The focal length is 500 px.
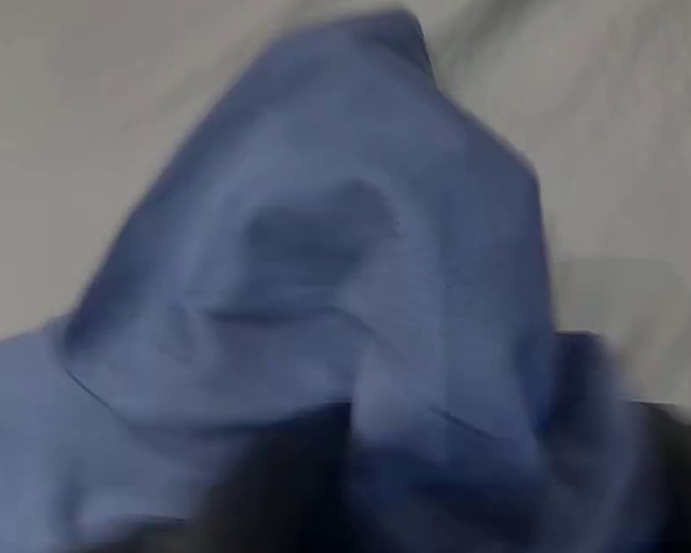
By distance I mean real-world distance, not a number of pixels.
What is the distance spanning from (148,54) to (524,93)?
0.18m

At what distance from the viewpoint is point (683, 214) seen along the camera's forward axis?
11.3cm

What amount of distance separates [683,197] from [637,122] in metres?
0.03

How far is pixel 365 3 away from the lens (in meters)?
0.20

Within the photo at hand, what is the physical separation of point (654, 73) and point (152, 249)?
0.18m

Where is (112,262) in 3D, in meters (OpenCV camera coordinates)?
(-0.079, -0.002, 0.160)

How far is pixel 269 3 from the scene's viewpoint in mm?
216

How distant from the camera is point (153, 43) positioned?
23.0 centimetres

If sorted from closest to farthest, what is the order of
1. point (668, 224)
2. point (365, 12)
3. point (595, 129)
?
point (668, 224)
point (595, 129)
point (365, 12)

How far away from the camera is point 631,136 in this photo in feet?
0.42

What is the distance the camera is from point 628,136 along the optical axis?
5.09 inches

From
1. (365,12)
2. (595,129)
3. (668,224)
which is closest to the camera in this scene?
(668,224)

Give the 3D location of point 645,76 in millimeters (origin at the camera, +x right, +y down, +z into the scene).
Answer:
(100, -68, 138)

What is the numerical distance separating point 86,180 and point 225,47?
3.28 inches

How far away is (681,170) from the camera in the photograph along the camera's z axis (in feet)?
0.39

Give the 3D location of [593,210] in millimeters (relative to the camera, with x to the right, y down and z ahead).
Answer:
(67, -17, 122)

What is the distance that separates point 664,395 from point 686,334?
0.056 ft

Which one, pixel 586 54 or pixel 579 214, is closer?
pixel 579 214

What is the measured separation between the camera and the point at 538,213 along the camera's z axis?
125 millimetres

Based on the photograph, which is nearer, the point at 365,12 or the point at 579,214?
the point at 579,214

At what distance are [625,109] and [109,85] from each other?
23.1cm

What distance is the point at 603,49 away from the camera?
0.486ft
